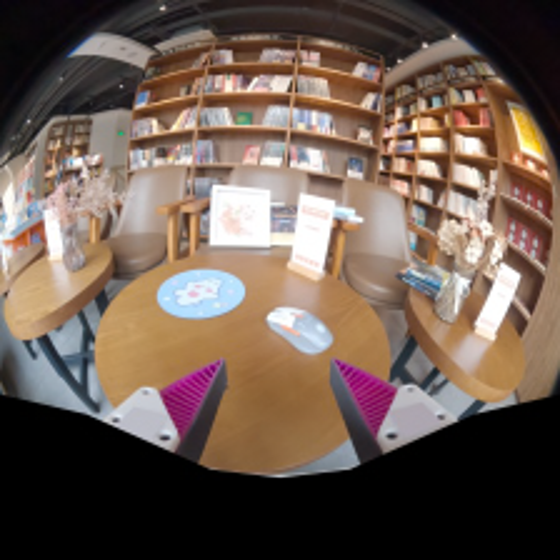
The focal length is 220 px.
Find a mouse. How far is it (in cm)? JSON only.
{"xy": [301, 328], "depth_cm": 35.8}
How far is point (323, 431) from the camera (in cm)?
22.6
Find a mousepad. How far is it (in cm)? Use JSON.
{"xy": [193, 293], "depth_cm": 46.1}
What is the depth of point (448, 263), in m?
1.948
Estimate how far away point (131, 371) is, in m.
0.255
